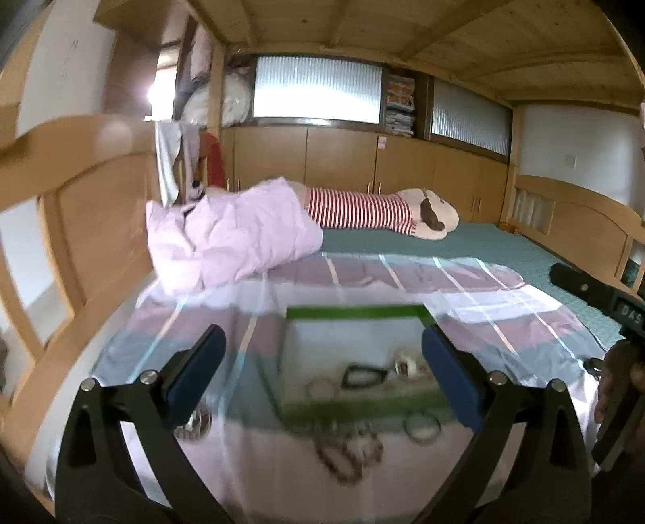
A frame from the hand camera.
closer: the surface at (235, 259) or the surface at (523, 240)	surface at (235, 259)
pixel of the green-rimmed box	(355, 312)
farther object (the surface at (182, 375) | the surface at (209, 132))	surface at (209, 132)
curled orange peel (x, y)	Not in frame.
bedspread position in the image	(524, 323)
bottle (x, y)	Not in this picture.
